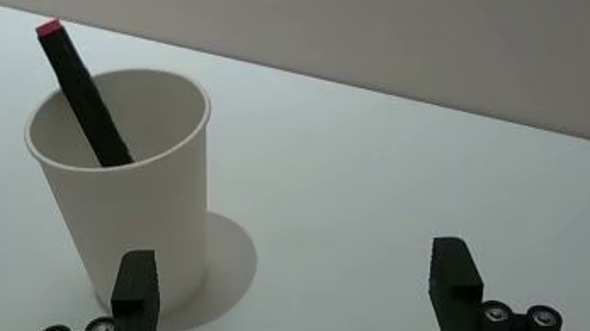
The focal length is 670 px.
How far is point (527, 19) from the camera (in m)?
0.456
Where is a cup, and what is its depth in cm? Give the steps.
Location: (141, 204)
Edge pixels: (49, 188), (204, 193)
Apparent span = sqrt((204 - 49)^2 + (193 - 188)^2) = 155 px
Physical span: about 7.4 cm
Depth = focal length * physical span / apparent span = 670 * 7.4 / 155 = 32.0 cm
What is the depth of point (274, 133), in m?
0.501
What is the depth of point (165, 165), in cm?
30.2
